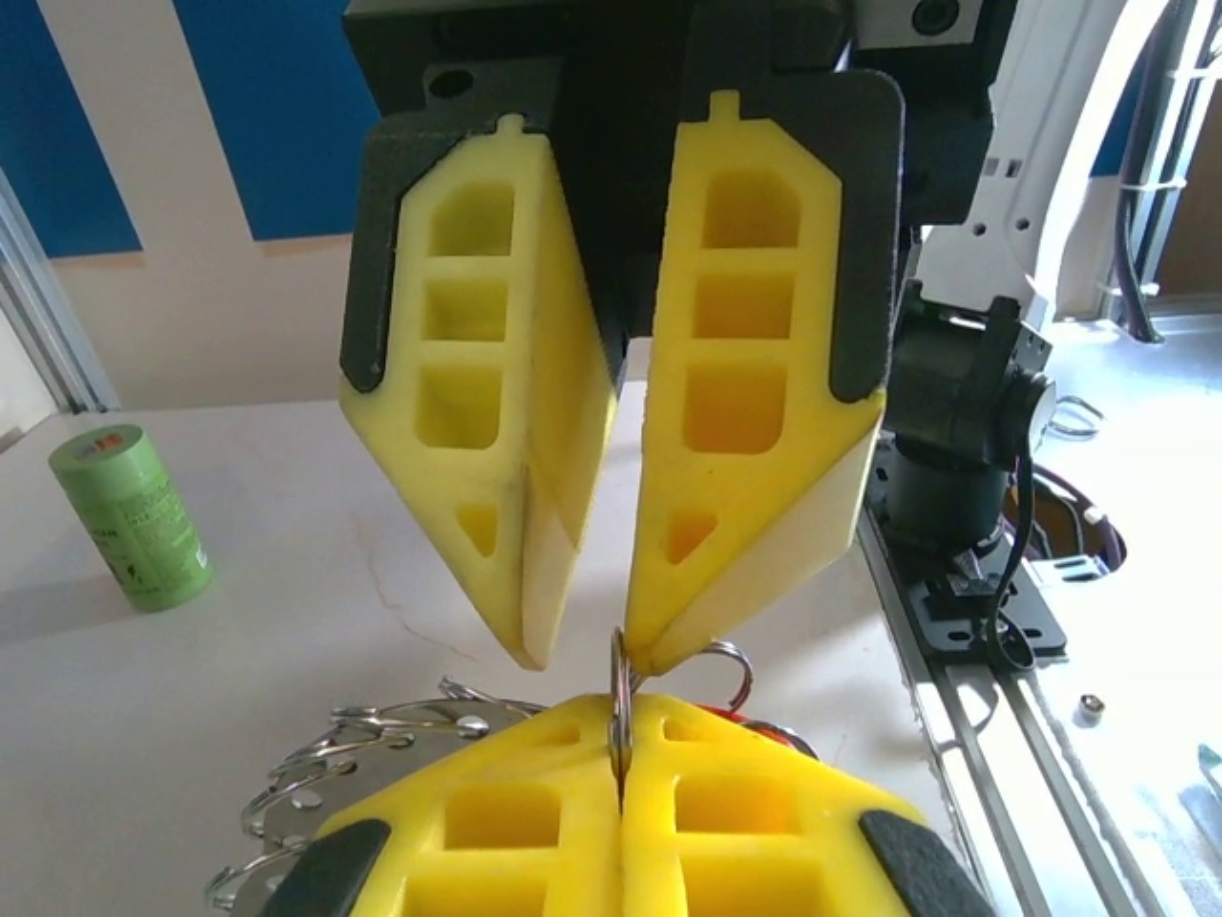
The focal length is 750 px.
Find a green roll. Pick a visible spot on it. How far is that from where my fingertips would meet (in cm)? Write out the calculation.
Where the fingertips would meet: pixel (624, 737), depth ≈ 9.4 cm
Green roll: pixel (107, 469), depth ≈ 40.8 cm
Forward = object depth − fingertip depth = 40.8 − 9.4 = 31.4 cm
Right of the fingertips ≈ -27.9 cm
Down from the fingertips ≈ -2.9 cm
Total distance = √(forward² + right² + down²) = √(31.4² + (-27.9)² + (-2.9)²) = 42.1 cm
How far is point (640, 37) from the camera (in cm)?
10.2
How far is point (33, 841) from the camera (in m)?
0.337
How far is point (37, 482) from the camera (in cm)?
60.7
